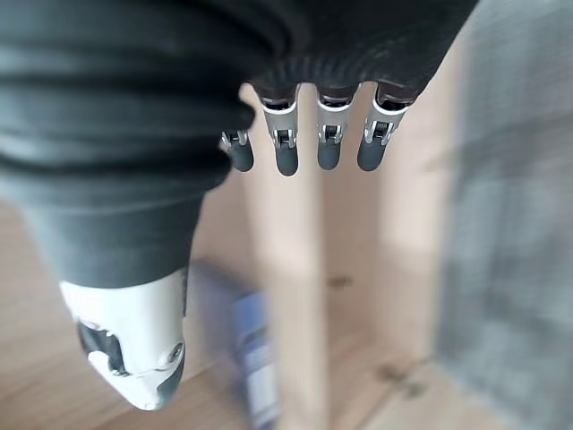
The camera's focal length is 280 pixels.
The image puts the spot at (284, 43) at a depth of 0.06 m.
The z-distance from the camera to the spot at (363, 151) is 0.17 m.
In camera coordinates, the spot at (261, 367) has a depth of 0.47 m.
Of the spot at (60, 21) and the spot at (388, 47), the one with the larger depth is the spot at (388, 47).
